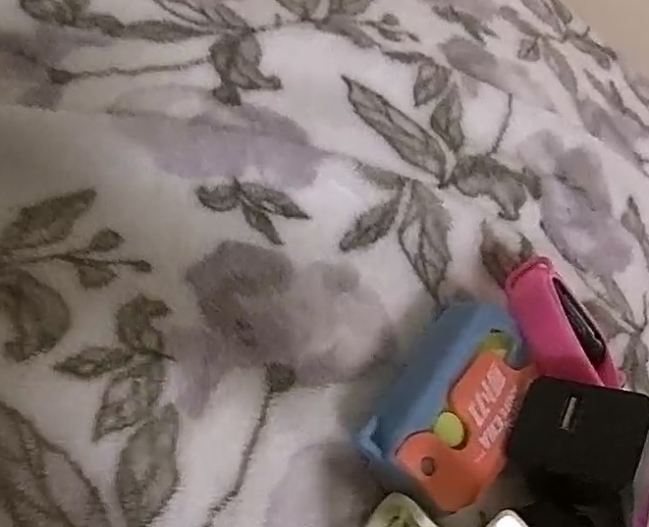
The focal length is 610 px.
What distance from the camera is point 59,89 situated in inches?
7.74

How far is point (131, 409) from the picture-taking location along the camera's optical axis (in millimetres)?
156

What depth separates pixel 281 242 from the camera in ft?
0.648

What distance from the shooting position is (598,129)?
0.308m

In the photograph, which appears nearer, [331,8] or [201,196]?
[201,196]

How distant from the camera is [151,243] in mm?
181

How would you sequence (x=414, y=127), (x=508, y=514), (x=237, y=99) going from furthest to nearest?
(x=414, y=127)
(x=237, y=99)
(x=508, y=514)

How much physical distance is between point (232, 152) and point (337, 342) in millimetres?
73

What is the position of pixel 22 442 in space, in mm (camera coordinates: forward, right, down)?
(140, -80, 46)

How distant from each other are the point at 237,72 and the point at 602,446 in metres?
0.181

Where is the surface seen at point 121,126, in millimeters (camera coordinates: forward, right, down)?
(195, -67, -49)

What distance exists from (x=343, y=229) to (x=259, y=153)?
0.038 m

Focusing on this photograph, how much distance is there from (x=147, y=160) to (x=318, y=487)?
11.7cm

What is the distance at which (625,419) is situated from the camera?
0.156 meters

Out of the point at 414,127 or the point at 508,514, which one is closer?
the point at 508,514

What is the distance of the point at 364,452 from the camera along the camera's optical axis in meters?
0.168

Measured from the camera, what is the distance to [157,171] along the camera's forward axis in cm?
19.3

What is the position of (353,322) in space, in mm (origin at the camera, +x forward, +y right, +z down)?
(194, 10, 19)

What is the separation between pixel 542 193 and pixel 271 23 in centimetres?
13.6

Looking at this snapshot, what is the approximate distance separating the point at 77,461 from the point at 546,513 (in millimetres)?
138

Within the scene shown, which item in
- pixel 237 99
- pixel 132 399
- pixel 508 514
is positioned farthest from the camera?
pixel 237 99

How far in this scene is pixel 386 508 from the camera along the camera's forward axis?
6.54 inches
